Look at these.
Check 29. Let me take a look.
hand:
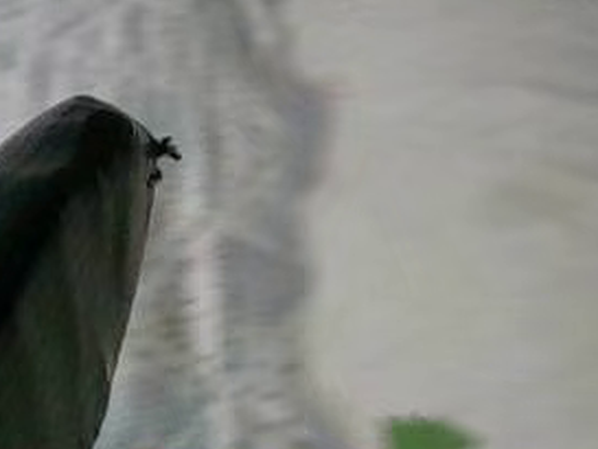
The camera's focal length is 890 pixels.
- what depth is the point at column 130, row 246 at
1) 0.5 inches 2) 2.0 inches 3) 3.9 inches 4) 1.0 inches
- 3
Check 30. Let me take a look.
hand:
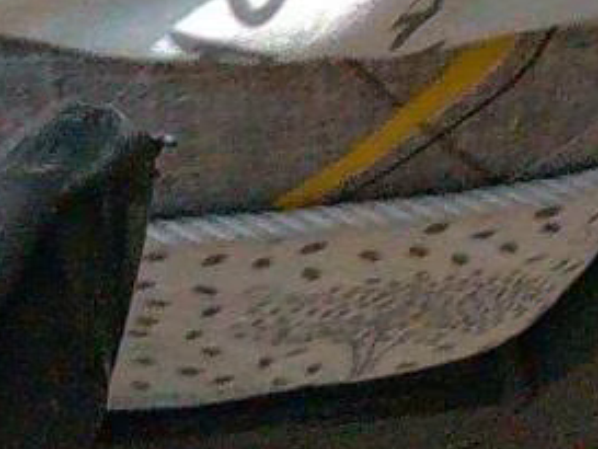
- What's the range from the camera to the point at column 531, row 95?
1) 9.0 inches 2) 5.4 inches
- 1
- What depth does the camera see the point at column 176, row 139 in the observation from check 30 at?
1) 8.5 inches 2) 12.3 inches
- 1
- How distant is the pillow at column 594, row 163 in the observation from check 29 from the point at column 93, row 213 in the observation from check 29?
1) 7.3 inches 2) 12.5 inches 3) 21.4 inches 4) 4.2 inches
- 2
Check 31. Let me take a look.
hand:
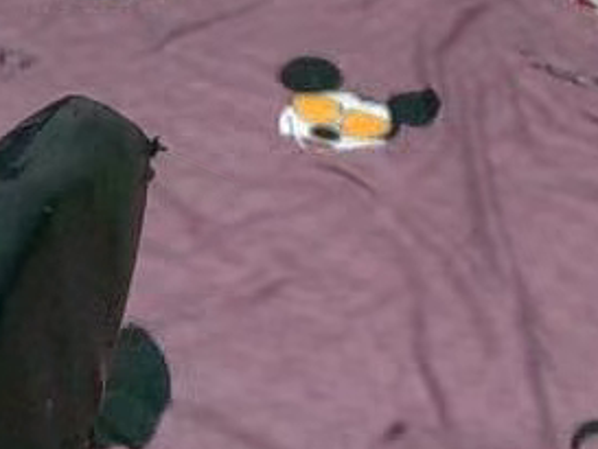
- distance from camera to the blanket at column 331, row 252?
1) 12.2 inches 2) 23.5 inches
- 2
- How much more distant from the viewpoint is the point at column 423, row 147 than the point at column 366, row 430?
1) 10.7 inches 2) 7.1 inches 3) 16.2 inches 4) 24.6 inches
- 2
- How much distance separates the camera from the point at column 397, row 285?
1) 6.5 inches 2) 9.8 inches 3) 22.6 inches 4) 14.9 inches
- 3
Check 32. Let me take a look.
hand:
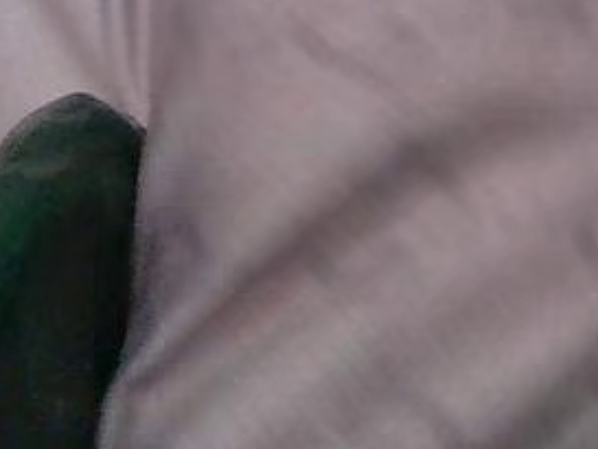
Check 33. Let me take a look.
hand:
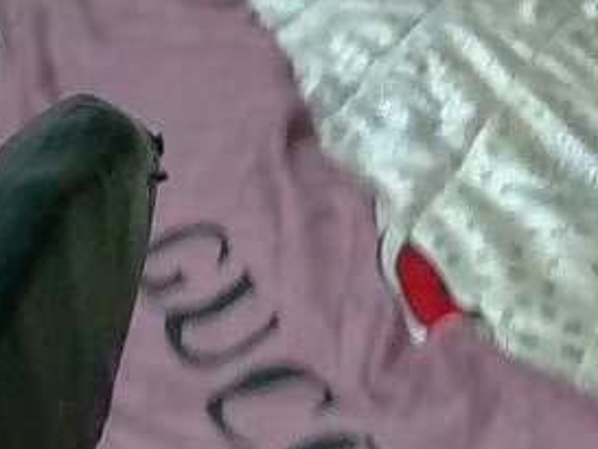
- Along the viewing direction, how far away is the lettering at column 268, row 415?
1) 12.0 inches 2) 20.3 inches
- 1
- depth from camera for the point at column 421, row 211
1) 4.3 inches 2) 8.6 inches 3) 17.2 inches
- 3
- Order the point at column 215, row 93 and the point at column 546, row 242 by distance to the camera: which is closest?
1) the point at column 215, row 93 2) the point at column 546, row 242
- 2
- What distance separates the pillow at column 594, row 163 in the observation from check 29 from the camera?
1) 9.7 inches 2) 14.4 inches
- 2
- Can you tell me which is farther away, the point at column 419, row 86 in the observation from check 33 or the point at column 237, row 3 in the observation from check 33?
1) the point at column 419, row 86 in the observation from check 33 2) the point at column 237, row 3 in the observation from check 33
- 2
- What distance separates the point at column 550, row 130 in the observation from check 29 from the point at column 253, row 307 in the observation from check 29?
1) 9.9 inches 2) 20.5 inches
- 1
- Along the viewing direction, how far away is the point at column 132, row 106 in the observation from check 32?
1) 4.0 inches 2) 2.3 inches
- 1
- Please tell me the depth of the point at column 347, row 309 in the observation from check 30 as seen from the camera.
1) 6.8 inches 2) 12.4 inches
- 2
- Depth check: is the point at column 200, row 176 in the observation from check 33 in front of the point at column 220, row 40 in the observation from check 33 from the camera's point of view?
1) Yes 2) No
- 1
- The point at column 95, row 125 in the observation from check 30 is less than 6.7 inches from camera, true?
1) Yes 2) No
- 1
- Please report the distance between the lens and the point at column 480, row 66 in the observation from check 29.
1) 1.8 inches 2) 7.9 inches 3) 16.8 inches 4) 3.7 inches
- 3
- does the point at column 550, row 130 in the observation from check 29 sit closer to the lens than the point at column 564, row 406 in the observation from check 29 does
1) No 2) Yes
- 1
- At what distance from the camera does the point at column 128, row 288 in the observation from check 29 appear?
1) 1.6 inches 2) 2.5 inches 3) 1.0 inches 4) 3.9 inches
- 4
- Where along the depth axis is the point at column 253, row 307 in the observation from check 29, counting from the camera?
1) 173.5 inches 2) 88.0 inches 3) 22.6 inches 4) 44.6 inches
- 3
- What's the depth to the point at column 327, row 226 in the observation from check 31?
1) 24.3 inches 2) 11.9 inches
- 1
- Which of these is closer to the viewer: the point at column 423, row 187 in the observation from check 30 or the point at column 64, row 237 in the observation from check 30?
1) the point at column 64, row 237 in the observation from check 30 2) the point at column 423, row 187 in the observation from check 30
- 1
